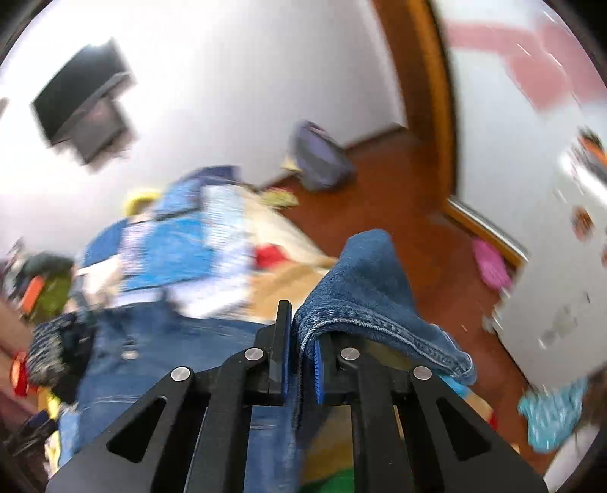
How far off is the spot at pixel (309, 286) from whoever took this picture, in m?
0.377 meters
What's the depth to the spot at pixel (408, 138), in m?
1.637 meters
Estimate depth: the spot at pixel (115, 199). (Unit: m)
1.244 meters
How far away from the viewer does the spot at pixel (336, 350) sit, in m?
0.082 meters
